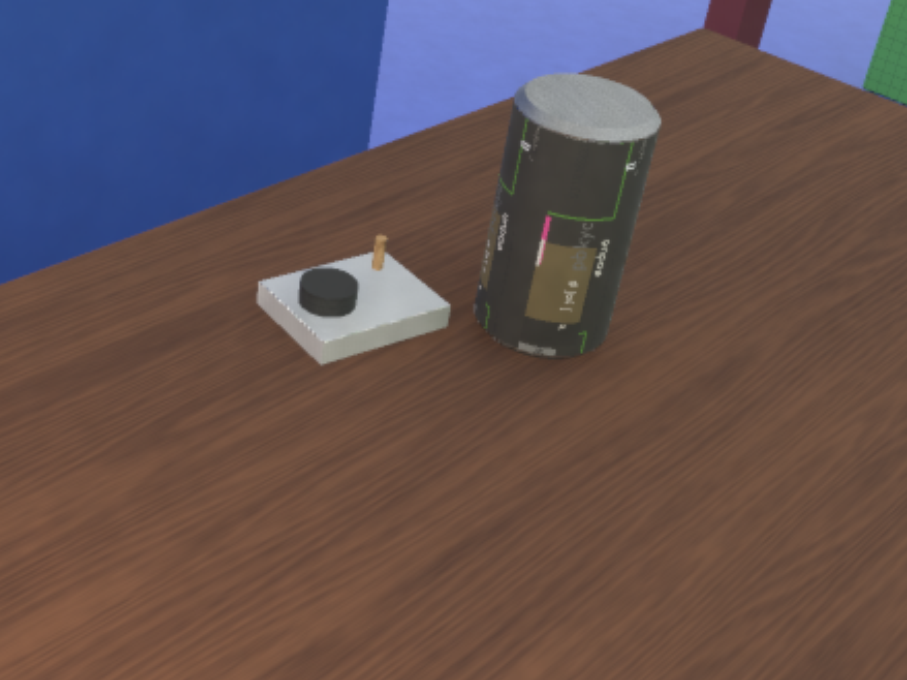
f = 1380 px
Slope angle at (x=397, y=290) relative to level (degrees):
0
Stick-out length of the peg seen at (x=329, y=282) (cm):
1.0
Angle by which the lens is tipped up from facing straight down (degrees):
57
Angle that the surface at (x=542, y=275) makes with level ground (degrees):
90
